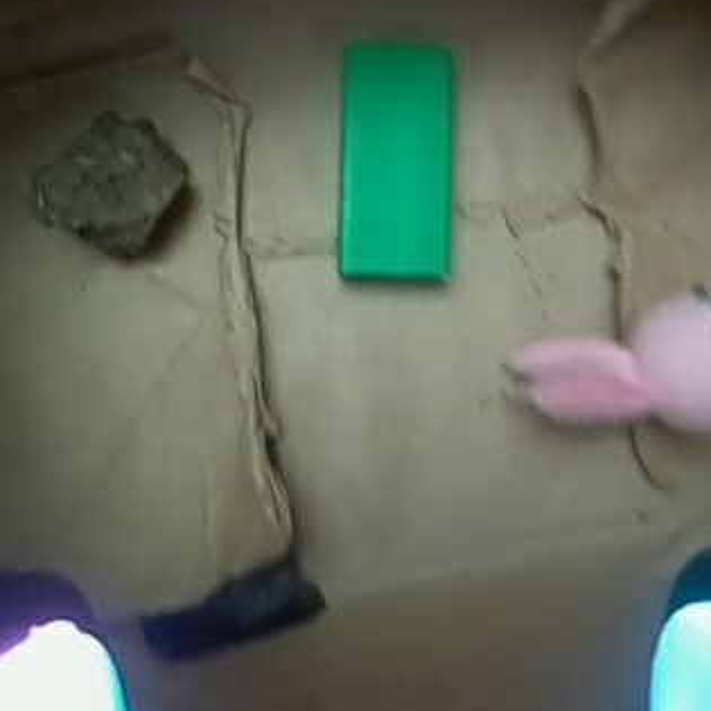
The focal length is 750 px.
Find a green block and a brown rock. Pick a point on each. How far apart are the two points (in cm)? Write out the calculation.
Green block: at (393, 163), depth ~ 19.9 cm
Brown rock: at (109, 183), depth ~ 19.5 cm
Difference across the image ~ 7.5 cm
Depth difference = 19.9 - 19.5 = 0.4 cm
Straight-line distance = sqrt(difference across the image**2 + depth difference**2) = sqrt(7.5**2 + 0.4**2) = 7.5 cm
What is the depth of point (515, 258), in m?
0.208
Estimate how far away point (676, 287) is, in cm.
20.0
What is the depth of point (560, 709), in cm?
20.1
